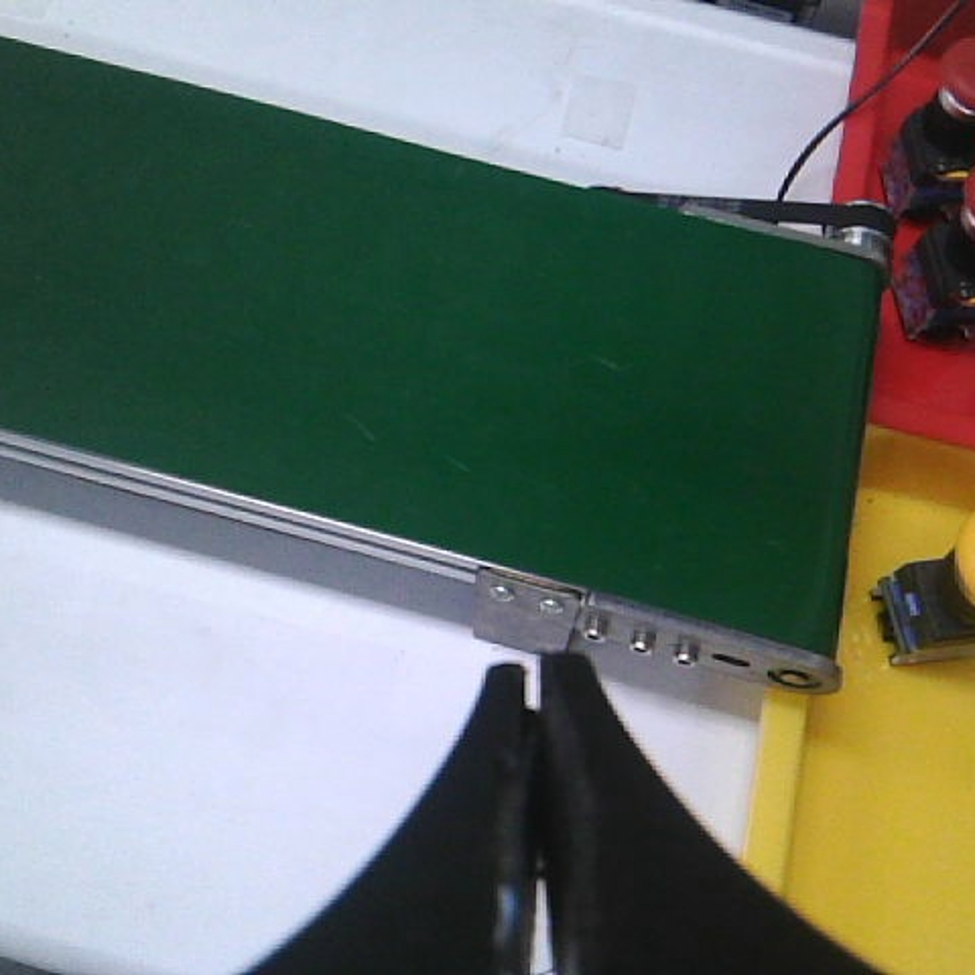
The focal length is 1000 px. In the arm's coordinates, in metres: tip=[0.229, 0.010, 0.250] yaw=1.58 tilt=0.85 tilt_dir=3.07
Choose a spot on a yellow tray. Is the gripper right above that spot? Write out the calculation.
Yellow tray: at (904, 827)
Where the gripper would land: (489, 906)
Offset right in the image ~ 0.142 m
Offset up in the image ~ 0.024 m
Image right, in the arm's axes = (cos(yaw), sin(yaw)) = (cos(1.58), sin(1.58)) = (-0.009, 1.000)
Image up, in the arm's axes = (-sin(yaw), cos(yaw)) = (-1.000, -0.009)
Move = offset right * image right + offset up * image up = 0.142 * (-0.009, 1.000) + 0.024 * (-1.000, -0.009) = (-0.025, 0.142) m
New position = tip + move = (0.229, 0.010) + (-0.025, 0.142) = (0.204, 0.152) m
Length of the move = sqrt((-0.025)**2 + 0.142**2) = 0.144 m
Lined up (within 0.02 m)? 0.144 >= 0.02, so no
